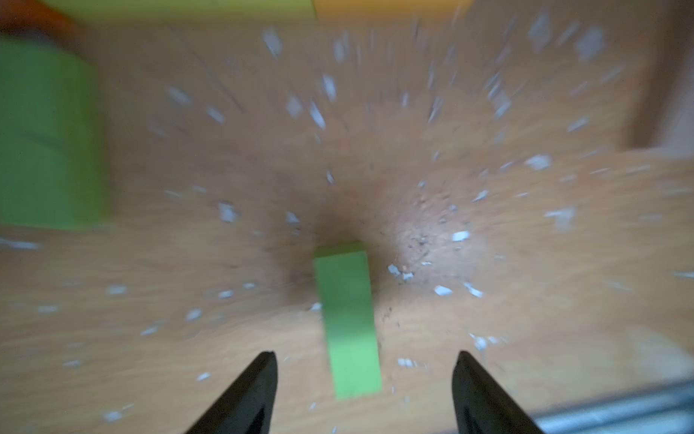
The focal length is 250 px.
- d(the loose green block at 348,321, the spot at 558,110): 13.0 centimeters.
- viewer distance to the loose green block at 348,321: 11.7 centimeters.
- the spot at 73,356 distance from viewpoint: 12.8 centimeters.
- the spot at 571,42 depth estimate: 10.2 centimeters.
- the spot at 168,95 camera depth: 10.2 centimeters.
